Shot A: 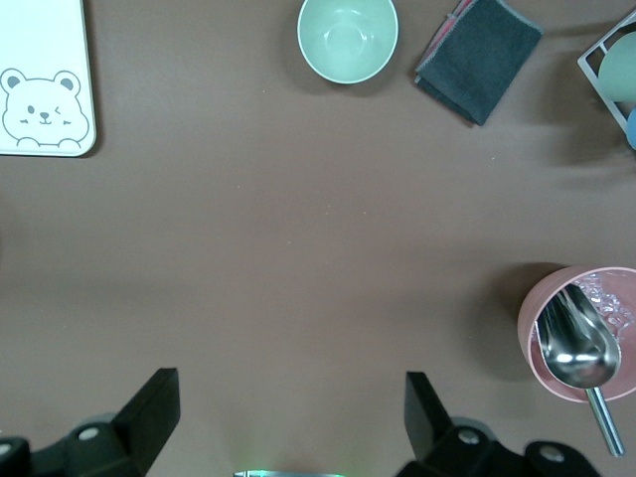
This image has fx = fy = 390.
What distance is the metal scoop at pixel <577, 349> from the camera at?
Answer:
531mm
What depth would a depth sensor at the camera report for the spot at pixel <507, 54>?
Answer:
496mm
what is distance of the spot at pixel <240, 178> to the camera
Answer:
543mm
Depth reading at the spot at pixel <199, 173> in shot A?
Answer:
541mm
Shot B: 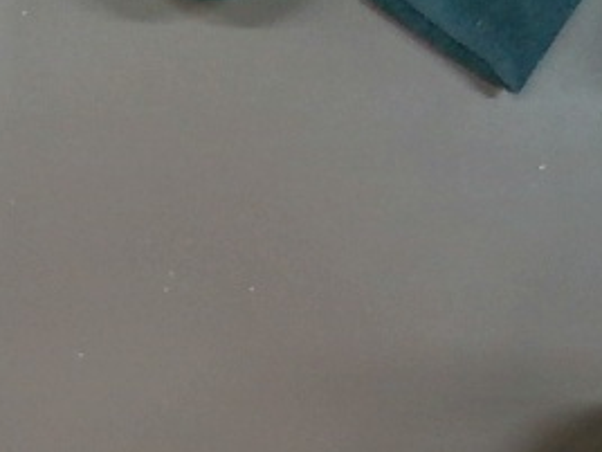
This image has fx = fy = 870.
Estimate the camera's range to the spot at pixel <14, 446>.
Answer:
540mm
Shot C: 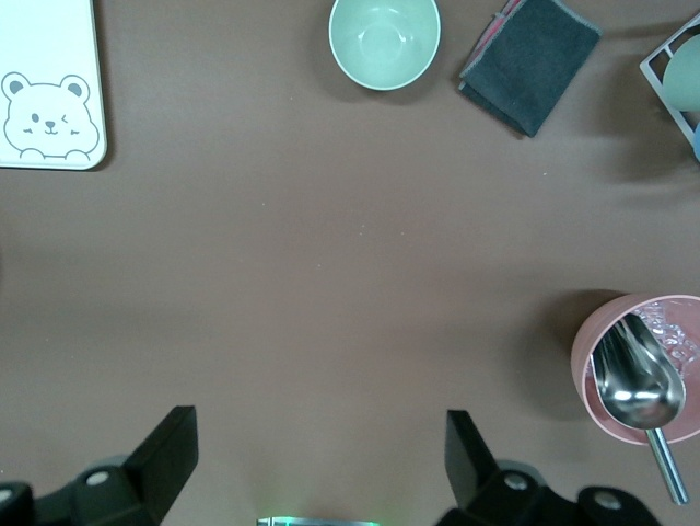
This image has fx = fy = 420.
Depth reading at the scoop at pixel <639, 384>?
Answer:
528mm
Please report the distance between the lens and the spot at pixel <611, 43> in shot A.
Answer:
505mm
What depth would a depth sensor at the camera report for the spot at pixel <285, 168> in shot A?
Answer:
541mm
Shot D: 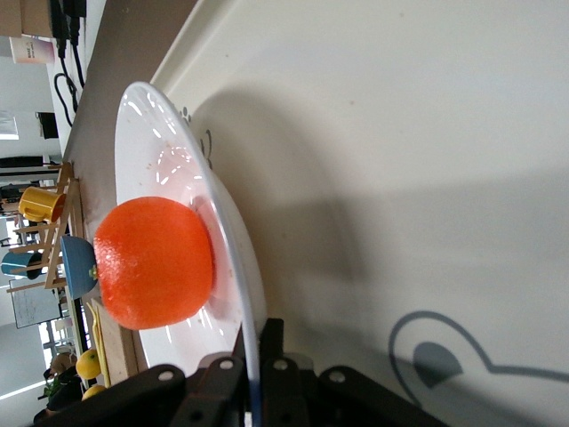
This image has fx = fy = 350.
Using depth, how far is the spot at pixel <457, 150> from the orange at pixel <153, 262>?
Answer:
147mm
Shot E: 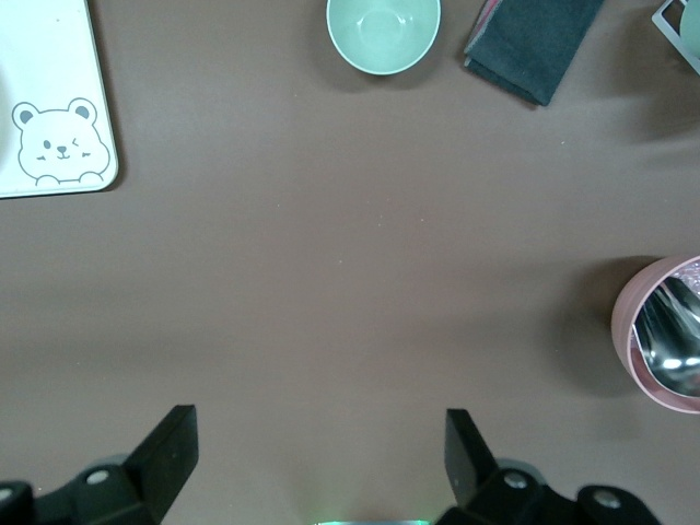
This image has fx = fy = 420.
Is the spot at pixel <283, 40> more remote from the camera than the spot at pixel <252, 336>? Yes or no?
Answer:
no
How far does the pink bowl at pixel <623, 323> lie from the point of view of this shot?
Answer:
490mm
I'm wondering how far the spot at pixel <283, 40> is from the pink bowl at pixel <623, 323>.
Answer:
519mm
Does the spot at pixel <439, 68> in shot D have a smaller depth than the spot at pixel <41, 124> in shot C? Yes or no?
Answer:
yes
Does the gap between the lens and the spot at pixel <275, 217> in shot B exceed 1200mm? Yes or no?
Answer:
no
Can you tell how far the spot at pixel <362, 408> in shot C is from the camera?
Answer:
612mm
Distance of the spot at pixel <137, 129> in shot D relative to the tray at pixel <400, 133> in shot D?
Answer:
174mm
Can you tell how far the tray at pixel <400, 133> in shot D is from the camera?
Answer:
103mm
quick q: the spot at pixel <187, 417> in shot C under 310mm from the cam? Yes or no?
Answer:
yes
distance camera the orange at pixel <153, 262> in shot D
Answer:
175mm
